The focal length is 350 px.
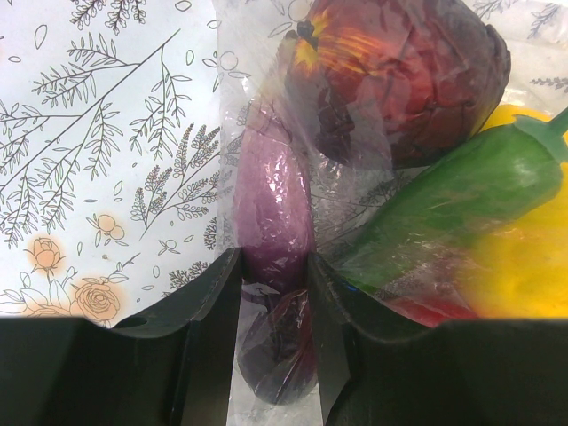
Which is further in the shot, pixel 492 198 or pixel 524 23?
pixel 524 23

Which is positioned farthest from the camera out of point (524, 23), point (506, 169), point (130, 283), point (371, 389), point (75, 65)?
point (130, 283)

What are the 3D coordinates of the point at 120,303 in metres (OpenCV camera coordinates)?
(-0.092, 0.052, 0.204)

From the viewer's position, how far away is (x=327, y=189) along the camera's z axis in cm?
16.2

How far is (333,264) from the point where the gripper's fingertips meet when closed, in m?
0.03

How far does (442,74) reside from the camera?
109 mm

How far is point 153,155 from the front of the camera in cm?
17.2

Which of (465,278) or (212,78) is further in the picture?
(212,78)

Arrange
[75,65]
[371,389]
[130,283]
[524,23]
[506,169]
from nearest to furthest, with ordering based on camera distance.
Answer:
[371,389]
[506,169]
[524,23]
[75,65]
[130,283]

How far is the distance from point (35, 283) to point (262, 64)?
18.1cm

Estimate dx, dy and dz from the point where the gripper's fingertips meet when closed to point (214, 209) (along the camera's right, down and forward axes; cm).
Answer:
(-3.1, -2.1, 2.9)

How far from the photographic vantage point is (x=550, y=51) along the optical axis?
14.2cm

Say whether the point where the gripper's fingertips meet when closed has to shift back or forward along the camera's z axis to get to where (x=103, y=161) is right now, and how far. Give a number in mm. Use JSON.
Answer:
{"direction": "forward", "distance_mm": 26}

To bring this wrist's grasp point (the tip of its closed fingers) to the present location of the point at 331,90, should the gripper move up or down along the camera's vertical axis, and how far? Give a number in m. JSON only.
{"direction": "up", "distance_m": 0.062}

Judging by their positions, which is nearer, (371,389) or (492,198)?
(371,389)

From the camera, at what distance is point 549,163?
0.11m

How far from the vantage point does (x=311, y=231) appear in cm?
14.5

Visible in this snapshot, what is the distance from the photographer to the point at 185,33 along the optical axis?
5.99 inches

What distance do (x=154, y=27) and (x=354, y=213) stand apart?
0.402 ft

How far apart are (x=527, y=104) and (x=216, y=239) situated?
0.16 metres

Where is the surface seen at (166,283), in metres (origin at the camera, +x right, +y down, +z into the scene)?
(-0.062, 0.038, 0.196)

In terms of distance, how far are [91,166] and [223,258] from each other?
0.10m

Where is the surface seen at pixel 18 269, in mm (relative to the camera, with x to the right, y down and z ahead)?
(-152, 31, 202)

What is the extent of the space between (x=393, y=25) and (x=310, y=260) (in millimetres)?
84

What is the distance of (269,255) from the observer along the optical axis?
139mm

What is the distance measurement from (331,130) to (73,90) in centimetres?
12.6

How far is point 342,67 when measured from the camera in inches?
4.53
